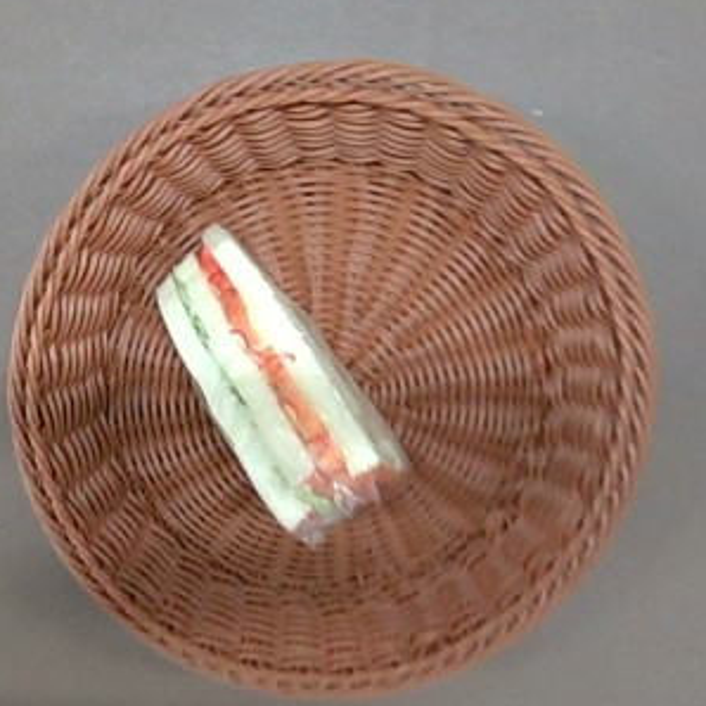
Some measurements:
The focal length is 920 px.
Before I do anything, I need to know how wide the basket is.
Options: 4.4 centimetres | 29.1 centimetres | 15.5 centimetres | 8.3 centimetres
29.1 centimetres
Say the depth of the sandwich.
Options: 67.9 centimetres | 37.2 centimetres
37.2 centimetres
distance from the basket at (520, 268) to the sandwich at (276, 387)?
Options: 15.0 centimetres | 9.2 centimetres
15.0 centimetres
